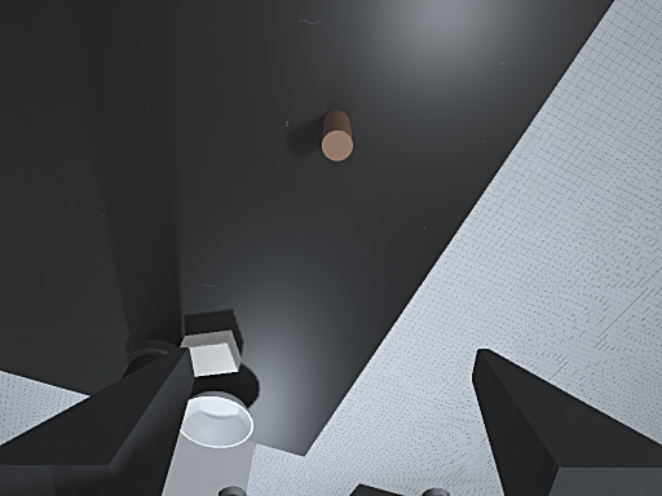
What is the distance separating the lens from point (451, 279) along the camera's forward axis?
1668mm

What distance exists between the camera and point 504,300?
1717 mm

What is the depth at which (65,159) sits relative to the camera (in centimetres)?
47.4

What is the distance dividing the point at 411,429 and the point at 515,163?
138.2 centimetres

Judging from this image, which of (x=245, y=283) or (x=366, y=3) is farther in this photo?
(x=245, y=283)

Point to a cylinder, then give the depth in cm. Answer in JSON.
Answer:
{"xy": [336, 136], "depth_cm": 37.8}

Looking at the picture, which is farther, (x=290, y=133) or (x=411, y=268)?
(x=411, y=268)

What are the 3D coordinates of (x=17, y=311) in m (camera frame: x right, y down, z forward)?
(-0.428, 0.087, 0.581)

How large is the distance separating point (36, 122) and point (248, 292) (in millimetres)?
302

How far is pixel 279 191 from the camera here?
493mm

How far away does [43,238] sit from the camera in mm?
524

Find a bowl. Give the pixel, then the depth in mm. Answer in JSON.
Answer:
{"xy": [216, 420], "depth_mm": 682}

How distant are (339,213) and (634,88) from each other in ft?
4.297

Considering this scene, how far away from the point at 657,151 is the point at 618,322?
0.732 meters

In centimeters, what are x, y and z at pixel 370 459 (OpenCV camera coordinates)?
(20.6, 110.6, 222.9)

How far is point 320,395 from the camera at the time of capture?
66.0 cm

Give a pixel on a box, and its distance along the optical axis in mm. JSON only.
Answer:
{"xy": [213, 353], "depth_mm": 581}

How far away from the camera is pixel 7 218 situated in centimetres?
51.1

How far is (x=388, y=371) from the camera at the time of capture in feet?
6.281

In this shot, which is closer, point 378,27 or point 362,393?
point 378,27
